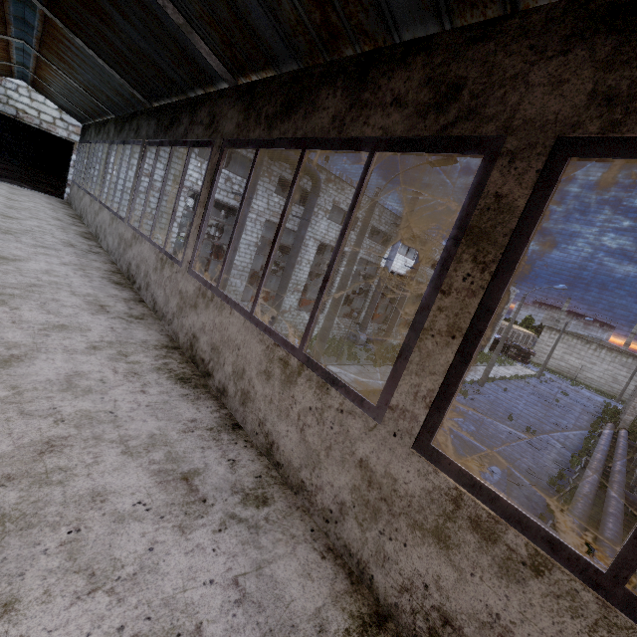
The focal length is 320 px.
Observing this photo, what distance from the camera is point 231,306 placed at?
2996 millimetres

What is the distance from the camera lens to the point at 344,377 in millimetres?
18406

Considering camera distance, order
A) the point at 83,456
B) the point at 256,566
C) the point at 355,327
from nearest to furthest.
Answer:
1. the point at 256,566
2. the point at 83,456
3. the point at 355,327

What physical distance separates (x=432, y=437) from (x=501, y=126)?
150 cm

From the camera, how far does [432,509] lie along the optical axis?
150 centimetres

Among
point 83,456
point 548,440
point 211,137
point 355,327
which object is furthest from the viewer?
point 355,327

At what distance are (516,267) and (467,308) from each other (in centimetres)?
26

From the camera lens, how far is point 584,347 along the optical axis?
58.9 meters

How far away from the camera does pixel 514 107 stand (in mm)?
1440

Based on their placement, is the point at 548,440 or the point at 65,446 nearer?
the point at 65,446

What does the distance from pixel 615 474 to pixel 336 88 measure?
69.5 ft

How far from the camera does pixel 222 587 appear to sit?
1.46 metres

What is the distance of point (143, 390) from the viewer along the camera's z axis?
2.66 meters

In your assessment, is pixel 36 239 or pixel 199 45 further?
pixel 36 239

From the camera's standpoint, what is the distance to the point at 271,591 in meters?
1.51

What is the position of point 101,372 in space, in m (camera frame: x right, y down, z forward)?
(-1.83, 0.46, 2.69)

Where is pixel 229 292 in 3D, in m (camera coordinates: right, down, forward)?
(-5.23, -1.55, 18.69)

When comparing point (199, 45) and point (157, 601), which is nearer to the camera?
point (157, 601)

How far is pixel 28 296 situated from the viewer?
3.57 meters

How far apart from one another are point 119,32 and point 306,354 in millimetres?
4662

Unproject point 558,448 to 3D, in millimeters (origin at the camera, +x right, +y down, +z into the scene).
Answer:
(14999, 8105, 19875)

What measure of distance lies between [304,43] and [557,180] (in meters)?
2.14

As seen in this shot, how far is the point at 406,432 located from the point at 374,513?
0.49 meters
